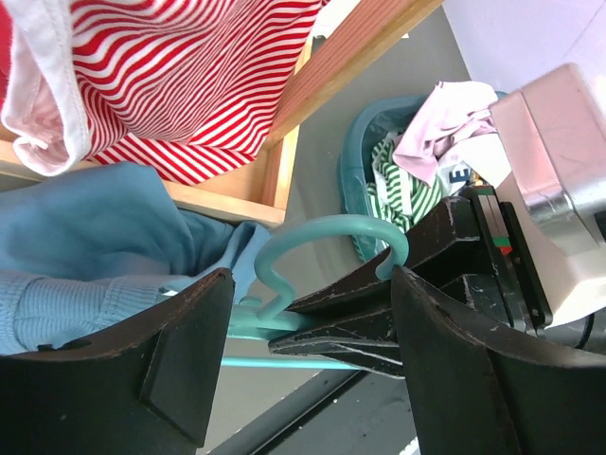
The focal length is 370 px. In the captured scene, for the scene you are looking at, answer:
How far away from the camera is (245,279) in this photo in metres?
0.394

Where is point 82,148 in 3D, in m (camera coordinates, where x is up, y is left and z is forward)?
(0.031, 0.089, 0.144)

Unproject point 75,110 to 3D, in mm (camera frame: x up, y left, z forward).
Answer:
(41, 82, 128)

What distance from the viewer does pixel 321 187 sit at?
1.583ft

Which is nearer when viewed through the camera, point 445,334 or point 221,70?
point 445,334

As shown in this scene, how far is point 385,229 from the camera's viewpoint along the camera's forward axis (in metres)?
0.135

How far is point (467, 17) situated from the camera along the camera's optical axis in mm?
647

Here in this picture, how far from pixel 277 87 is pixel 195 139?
9.2cm

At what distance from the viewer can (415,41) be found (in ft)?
1.960

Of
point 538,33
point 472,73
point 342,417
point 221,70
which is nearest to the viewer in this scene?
point 221,70

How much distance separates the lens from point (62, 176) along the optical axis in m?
0.297

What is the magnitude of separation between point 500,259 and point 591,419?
0.312 feet

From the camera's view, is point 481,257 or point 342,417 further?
point 342,417

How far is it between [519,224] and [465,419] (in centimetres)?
9.2

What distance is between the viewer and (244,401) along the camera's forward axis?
40.5 centimetres

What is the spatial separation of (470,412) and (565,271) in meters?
0.070

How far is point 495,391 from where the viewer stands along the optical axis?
0.209 ft
